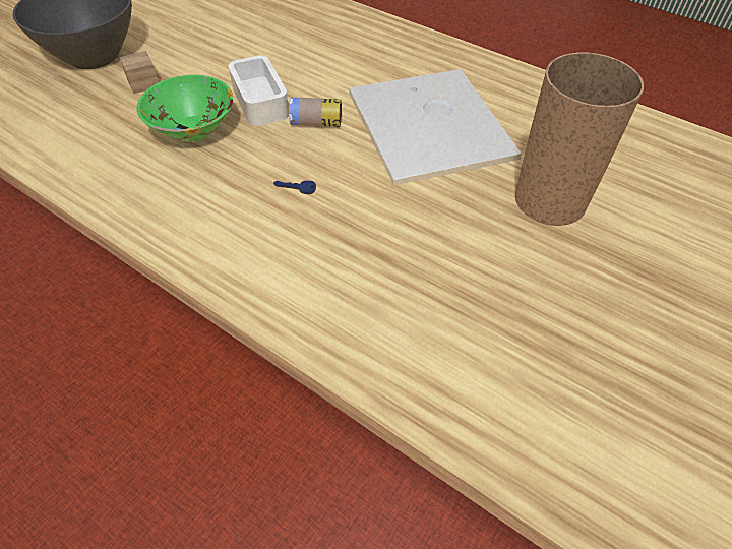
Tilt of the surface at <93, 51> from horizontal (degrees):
60
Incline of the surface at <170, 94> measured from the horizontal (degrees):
54
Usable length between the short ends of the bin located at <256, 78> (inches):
3.3
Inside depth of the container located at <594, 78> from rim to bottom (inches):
5.8
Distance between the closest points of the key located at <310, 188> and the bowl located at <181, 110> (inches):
3.8
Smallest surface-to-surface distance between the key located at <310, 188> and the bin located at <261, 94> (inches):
4.2
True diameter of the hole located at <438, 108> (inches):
1.5
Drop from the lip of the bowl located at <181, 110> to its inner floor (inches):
1.4
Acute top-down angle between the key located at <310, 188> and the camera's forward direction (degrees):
81
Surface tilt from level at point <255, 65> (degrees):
90
